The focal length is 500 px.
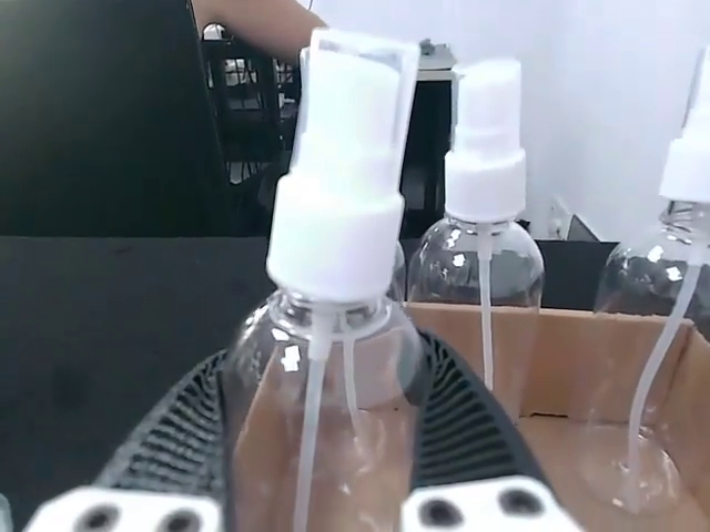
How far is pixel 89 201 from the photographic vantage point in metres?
0.59

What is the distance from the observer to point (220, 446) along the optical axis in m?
0.09

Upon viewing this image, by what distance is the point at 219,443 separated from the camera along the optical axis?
0.09 metres

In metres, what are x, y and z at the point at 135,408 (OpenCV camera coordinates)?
(-0.086, 0.060, 0.205)

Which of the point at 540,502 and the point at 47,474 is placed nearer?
the point at 540,502

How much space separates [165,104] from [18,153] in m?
0.18

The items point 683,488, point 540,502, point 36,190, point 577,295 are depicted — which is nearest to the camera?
point 540,502

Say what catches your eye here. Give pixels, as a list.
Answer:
- held bottle (322, 320)

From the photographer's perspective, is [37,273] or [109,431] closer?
[109,431]

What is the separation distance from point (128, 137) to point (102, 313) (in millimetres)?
352

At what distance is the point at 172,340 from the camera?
238 mm

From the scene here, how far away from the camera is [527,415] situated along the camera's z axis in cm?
19.7

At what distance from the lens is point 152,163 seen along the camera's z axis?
0.56m

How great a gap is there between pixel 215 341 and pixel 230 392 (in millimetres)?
136

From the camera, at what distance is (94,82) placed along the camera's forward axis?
0.52 metres

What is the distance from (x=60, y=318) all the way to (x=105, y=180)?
1.208 feet

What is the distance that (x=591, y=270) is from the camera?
29.0 centimetres

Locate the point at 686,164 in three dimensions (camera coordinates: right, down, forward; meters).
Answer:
(0.084, -0.024, 0.126)
